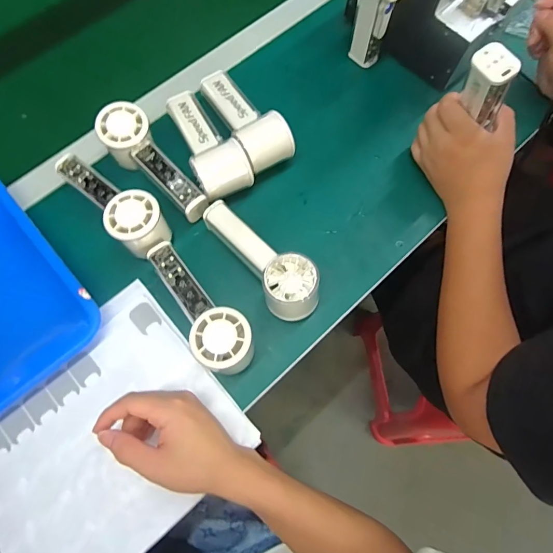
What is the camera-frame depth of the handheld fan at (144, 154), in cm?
45.0
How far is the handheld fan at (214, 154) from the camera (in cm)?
46.7
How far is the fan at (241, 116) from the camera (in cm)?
47.9
